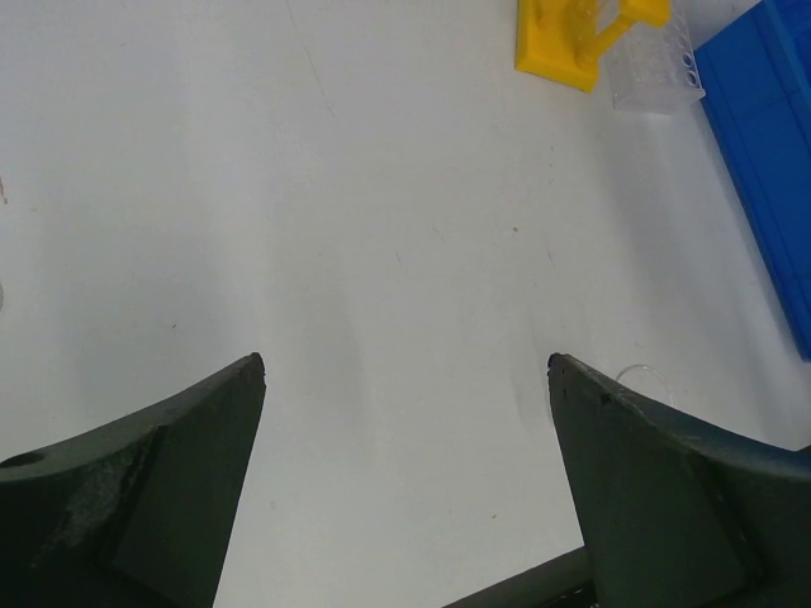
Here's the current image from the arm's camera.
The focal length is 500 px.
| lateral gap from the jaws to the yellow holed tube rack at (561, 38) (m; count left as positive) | -0.13 |
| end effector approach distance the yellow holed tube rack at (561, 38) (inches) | 14 |
